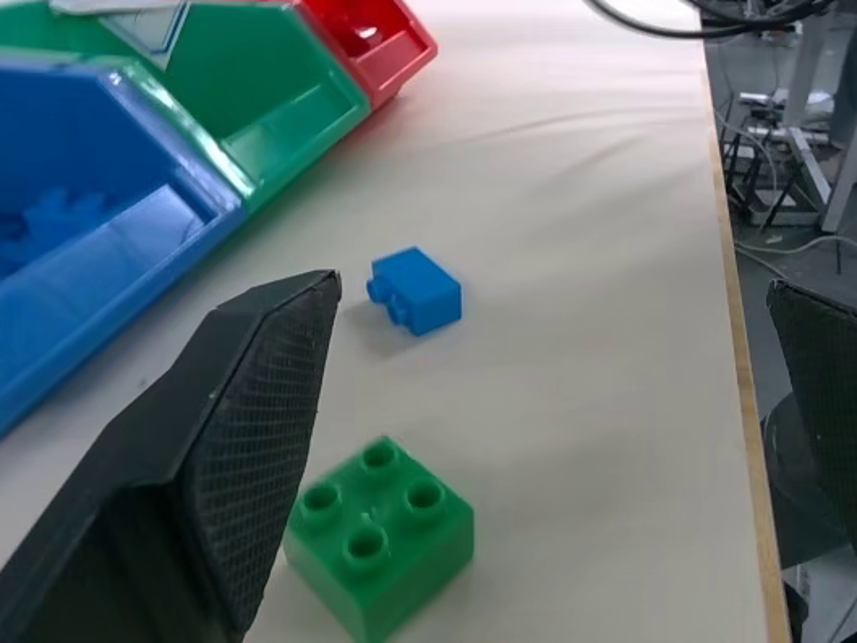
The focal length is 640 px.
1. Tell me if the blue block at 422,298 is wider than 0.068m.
No
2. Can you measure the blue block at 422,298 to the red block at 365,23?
0.284m
